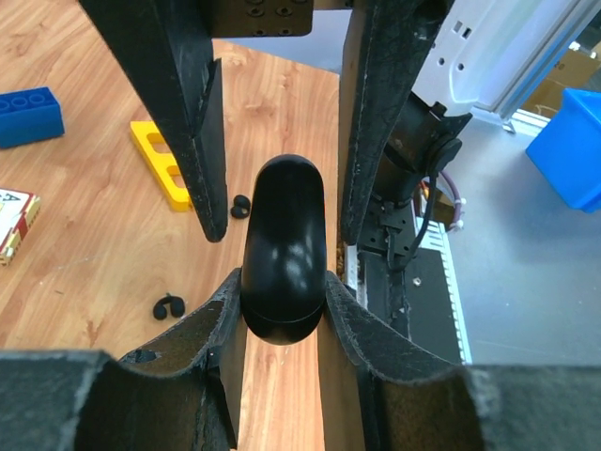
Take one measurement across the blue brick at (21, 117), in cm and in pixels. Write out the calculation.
Physical span: about 5.1 cm
Opposite edges: (16, 91), (26, 143)
Span in the image = sqrt((26 - 16)^2 + (143 - 91)^2) = 53 px
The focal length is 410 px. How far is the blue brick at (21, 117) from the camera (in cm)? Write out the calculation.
Distance = focal length * physical span / span in the image = 410 * 5.1 / 53 = 39.5 cm
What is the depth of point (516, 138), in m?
0.700
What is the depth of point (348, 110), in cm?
12.1
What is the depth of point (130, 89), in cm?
51.5
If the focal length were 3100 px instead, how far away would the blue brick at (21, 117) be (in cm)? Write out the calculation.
Distance = focal length * physical span / span in the image = 3100 * 5.1 / 53 = 298.3 cm
